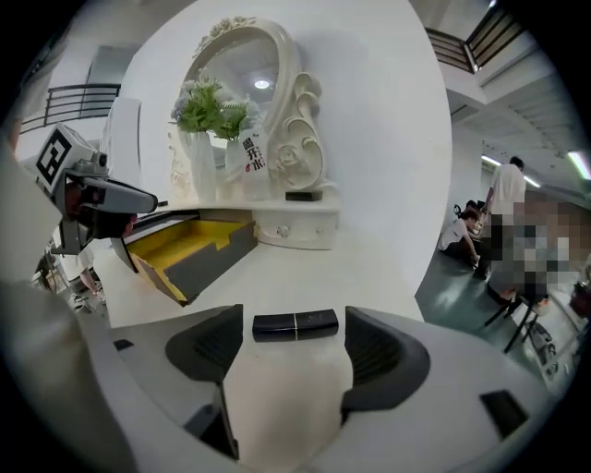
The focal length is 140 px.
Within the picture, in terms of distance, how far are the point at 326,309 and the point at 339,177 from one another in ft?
0.966

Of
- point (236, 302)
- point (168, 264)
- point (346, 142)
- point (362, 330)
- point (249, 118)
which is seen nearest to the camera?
point (362, 330)

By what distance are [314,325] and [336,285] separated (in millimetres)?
85

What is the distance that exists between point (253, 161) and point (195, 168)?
205mm

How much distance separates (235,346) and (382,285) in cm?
19.3

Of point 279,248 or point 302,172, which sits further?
point 302,172

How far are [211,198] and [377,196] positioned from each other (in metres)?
0.462

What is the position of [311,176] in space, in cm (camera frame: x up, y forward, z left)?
(15.4, 32.3, -4.9)

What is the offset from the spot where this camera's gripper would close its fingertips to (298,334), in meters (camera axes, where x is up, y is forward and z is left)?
(-0.031, 0.002, -0.013)

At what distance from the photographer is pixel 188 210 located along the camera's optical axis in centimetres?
34.2

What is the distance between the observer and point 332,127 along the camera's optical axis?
274 mm

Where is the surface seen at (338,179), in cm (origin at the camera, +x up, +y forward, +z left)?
(14.7, 31.6, -11.5)

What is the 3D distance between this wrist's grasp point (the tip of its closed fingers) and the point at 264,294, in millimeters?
74

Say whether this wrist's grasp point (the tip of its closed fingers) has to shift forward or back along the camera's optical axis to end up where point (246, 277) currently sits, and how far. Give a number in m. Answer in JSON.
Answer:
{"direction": "forward", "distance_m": 0.096}

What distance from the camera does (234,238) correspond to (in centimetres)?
22.7

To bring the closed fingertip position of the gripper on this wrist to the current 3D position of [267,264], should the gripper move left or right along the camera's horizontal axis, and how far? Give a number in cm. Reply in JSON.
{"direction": "left", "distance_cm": 3.4}

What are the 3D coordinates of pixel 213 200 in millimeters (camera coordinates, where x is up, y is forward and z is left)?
(122, 389, 239)

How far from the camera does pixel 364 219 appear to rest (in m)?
0.336

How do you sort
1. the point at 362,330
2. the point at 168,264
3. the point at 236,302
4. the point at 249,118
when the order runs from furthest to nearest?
the point at 249,118
the point at 168,264
the point at 236,302
the point at 362,330

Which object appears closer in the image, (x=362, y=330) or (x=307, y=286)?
(x=362, y=330)

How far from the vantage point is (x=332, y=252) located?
0.263 m

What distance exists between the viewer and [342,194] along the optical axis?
1.071 ft

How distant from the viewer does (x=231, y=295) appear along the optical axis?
169mm

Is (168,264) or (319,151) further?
(319,151)

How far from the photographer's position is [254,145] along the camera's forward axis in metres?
0.257

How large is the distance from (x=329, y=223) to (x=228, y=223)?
222 millimetres

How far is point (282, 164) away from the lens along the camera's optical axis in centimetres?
31.6
